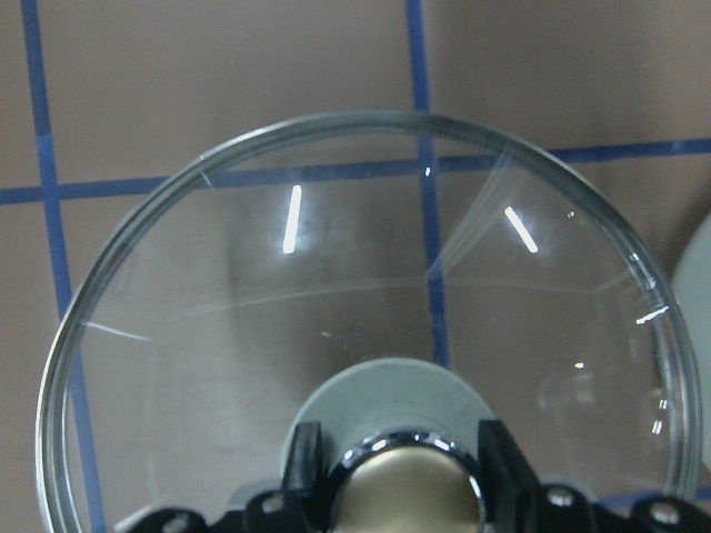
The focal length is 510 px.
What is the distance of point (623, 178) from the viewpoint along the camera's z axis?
1.093 feet

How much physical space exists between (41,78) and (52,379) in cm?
22.4

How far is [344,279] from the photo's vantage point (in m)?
0.33

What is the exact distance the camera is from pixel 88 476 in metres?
0.34

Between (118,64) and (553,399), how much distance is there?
0.35 meters

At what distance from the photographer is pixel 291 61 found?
1.048 ft

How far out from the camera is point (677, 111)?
33.1 centimetres

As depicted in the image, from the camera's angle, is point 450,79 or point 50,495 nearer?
point 50,495

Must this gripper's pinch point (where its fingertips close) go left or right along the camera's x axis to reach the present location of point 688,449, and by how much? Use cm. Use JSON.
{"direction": "right", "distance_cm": 11.4}

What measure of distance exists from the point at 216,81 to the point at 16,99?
12.3 centimetres

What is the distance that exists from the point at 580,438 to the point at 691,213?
0.545 feet

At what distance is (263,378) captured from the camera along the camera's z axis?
1.097 ft

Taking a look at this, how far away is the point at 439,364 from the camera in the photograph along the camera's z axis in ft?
1.11

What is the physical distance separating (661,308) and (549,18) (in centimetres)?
21.3

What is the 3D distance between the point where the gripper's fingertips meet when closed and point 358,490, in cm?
3.1

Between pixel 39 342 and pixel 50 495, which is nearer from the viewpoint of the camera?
pixel 50 495

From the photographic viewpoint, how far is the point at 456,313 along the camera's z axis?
0.34 m

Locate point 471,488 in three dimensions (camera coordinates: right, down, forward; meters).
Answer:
(0.029, 0.057, 0.132)

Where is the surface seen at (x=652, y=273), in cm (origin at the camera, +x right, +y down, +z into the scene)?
(11.2, 0.3, 19.7)

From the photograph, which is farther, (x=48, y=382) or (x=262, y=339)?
(x=262, y=339)

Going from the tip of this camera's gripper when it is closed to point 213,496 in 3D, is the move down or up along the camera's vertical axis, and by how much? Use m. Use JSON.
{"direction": "down", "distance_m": 0.094}

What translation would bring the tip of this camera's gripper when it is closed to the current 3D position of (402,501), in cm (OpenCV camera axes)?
(-0.1, 0.2, -2.9)

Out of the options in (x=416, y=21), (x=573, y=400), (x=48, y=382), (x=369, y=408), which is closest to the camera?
(x=369, y=408)

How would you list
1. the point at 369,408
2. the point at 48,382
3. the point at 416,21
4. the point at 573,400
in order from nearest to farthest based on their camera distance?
the point at 369,408, the point at 48,382, the point at 416,21, the point at 573,400

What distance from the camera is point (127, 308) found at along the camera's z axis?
1.073 ft

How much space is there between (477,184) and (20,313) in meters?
0.30

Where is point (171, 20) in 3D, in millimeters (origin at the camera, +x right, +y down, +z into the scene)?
(-116, -151, 315)
